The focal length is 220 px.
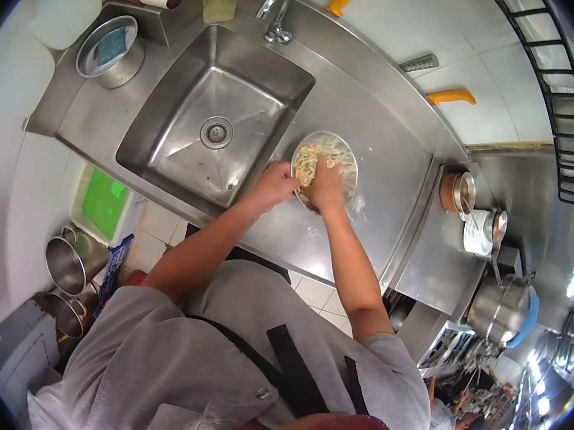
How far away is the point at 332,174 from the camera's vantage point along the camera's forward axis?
45.6 cm

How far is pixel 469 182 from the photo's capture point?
0.623m

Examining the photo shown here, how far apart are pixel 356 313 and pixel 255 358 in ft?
0.816

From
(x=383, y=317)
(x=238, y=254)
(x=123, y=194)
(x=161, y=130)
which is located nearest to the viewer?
(x=383, y=317)

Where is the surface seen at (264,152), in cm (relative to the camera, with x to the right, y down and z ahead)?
(-7.6, -21.8, 74.4)

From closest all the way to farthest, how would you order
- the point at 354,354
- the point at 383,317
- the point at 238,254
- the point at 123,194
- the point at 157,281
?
1. the point at 354,354
2. the point at 157,281
3. the point at 383,317
4. the point at 238,254
5. the point at 123,194

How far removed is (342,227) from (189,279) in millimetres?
289

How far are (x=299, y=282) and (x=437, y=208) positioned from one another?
1047mm

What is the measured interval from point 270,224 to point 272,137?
0.344 meters

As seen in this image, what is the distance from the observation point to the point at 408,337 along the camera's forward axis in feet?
3.560

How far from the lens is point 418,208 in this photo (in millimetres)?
678

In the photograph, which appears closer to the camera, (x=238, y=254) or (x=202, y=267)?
(x=202, y=267)

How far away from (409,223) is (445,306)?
2.269 feet

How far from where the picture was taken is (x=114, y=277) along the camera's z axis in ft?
3.638

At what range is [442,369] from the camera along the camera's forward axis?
109.1 cm

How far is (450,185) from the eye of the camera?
2.103 feet

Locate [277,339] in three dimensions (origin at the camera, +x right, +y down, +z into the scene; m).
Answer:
(-0.011, 0.141, 0.221)

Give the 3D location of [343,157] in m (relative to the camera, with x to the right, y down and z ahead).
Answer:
(0.141, -0.143, 0.527)

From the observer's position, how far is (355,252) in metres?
0.402

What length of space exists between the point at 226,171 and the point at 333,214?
0.477m

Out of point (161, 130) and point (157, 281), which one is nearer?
point (157, 281)

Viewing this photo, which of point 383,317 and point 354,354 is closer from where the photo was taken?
point 354,354

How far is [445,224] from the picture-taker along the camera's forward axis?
2.305ft
